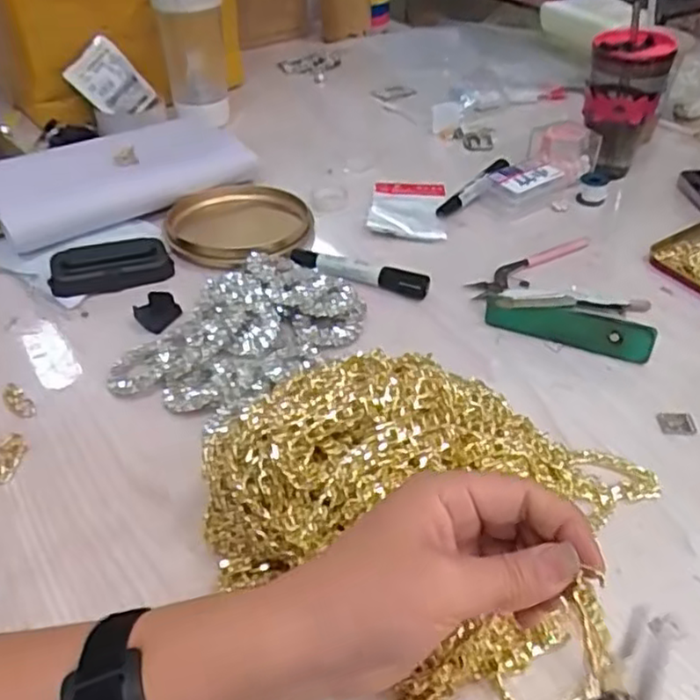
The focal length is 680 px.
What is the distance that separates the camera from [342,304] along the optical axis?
57.6 cm

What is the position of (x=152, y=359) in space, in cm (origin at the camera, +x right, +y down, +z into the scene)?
(-15.6, 0.7, 53.6)

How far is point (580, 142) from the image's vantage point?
2.497ft

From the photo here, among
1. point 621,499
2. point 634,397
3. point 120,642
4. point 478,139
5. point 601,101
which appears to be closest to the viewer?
point 120,642

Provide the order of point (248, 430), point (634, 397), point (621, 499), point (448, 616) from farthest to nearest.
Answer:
point (634, 397), point (621, 499), point (248, 430), point (448, 616)

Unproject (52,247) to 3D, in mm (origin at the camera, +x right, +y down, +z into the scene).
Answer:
(-286, -99, 655)

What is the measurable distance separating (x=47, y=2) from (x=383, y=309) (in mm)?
618

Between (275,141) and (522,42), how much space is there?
437 mm

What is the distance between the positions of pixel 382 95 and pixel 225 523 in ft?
2.491

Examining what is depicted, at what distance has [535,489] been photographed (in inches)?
11.31

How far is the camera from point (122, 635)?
29.5 centimetres

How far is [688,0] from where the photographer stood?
106.1cm

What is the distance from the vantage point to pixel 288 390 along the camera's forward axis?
439 mm

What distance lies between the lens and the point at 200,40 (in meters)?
0.879

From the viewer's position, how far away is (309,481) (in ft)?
1.262

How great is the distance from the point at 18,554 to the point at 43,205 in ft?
1.150

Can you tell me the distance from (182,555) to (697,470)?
1.151 feet

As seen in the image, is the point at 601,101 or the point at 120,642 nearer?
the point at 120,642

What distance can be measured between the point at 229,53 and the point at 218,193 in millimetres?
312

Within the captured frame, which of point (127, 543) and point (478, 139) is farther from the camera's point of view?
point (478, 139)

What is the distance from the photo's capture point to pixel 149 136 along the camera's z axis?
767 millimetres

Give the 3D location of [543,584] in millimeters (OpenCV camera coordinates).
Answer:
(78, 94, 274)

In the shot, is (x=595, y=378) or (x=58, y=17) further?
(x=58, y=17)
